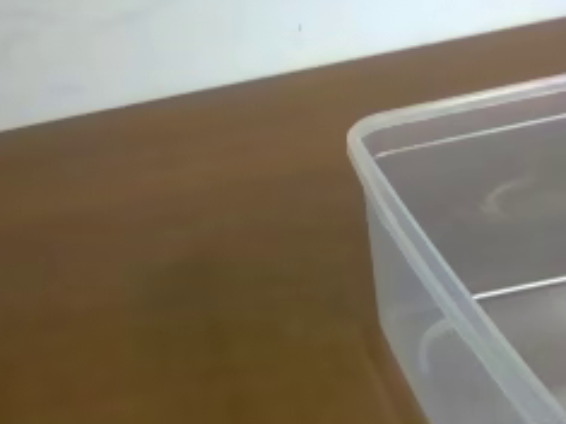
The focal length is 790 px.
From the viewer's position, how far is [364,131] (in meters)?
0.323

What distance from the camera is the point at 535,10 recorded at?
2.144ft

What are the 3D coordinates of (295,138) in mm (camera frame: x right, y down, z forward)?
(5, -48, 529)

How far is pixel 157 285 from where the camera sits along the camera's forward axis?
406mm

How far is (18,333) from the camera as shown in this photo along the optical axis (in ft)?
1.248

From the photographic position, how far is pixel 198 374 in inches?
13.71

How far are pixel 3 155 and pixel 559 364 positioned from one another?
0.393 meters

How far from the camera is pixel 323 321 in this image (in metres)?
0.374

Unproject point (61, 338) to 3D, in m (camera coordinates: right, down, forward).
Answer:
(-0.110, 0.063, 0.375)

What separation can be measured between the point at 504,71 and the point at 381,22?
0.326 feet

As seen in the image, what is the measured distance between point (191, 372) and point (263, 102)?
0.278 metres

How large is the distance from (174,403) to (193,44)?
33.7 centimetres

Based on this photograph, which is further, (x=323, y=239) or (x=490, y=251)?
(x=323, y=239)

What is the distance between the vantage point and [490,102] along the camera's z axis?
328 millimetres

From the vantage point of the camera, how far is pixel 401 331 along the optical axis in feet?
1.098

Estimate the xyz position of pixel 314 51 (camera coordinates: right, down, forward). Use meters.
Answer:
(0.021, -0.123, 0.624)

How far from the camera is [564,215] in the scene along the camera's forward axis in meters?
0.366

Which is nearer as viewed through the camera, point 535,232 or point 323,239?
point 535,232

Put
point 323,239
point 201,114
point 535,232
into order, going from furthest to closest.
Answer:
point 201,114, point 323,239, point 535,232

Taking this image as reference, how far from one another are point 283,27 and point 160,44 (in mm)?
94

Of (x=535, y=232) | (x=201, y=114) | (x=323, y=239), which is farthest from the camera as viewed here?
(x=201, y=114)

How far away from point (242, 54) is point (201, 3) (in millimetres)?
51
